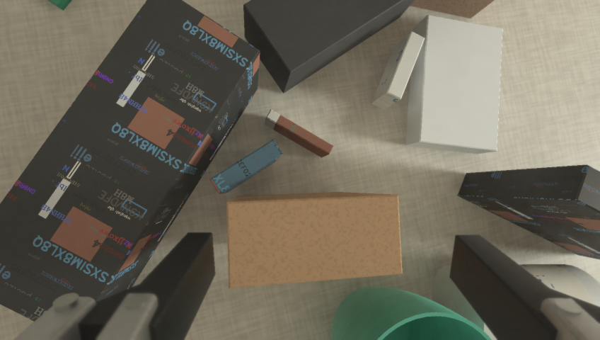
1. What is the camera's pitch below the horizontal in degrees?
81 deg
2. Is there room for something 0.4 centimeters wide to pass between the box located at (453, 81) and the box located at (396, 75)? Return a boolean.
true
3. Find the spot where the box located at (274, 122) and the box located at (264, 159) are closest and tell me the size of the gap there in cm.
1.8 centimeters
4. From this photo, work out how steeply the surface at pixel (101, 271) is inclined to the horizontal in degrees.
0 deg
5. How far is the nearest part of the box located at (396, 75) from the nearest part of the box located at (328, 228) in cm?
8.0 centimeters
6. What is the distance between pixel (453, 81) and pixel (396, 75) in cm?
5.4 centimeters
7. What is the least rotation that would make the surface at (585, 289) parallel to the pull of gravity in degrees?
51 deg
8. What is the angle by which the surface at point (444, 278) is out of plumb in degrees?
0 deg
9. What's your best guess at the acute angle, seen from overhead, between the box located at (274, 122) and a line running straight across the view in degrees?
29 deg
